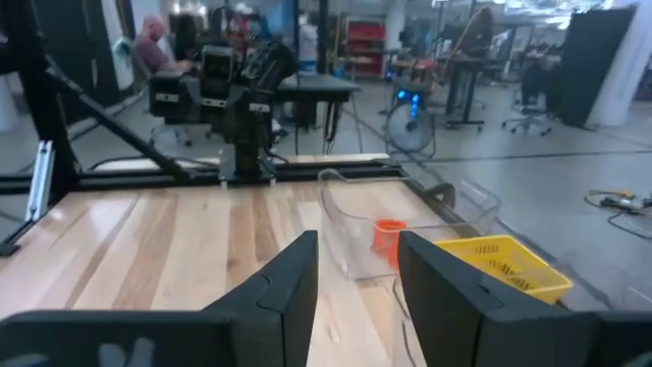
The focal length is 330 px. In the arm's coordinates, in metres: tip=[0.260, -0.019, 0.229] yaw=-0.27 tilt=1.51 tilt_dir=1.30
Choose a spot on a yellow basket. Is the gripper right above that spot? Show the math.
Yellow basket: at (494, 254)
Where the gripper would land: below the picture
Error right in the picture ≈ 0.253 m
Error up in the picture ≈ 0.309 m
Picture right, in the arm's axes = (cos(yaw), sin(yaw)) = (cos(-0.27), sin(-0.27)) = (0.964, -0.267)
Picture up, in the arm's axes = (-sin(yaw), cos(yaw)) = (0.267, 0.964)
Move = error right × picture right + error up × picture up = 0.253 × (0.964, -0.267) + 0.309 × (0.267, 0.964) = (0.326, 0.230) m
New position = tip + move = (0.260, -0.019) + (0.326, 0.230) = (0.586, 0.211) m
Length of the move = √(0.326² + 0.230²) = 0.399 m
Lined up (within 0.02 m)? 0.399 ≥ 0.02, so no
